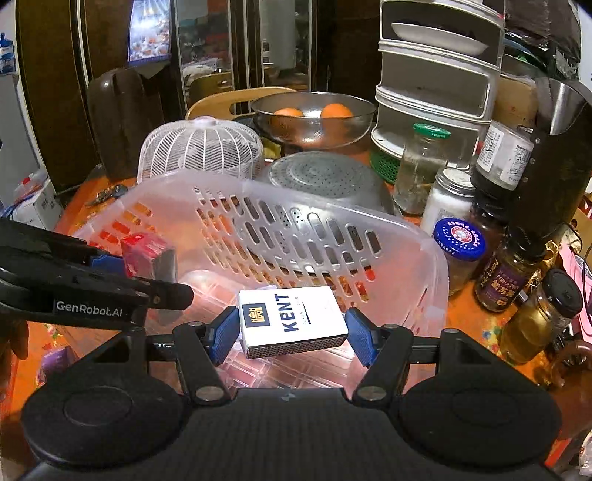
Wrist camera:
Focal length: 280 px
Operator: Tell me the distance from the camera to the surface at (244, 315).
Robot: about 12.9 cm
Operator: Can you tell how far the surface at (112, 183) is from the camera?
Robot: about 54.6 cm
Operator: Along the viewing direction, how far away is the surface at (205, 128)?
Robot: about 38.6 cm
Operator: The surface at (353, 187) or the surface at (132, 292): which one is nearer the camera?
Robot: the surface at (132, 292)
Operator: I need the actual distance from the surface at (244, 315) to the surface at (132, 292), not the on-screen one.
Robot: about 5.9 cm
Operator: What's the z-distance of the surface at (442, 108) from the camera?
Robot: about 35.6 cm
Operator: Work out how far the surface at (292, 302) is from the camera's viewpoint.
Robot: about 14.0 cm
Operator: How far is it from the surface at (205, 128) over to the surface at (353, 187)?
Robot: about 24.2 cm
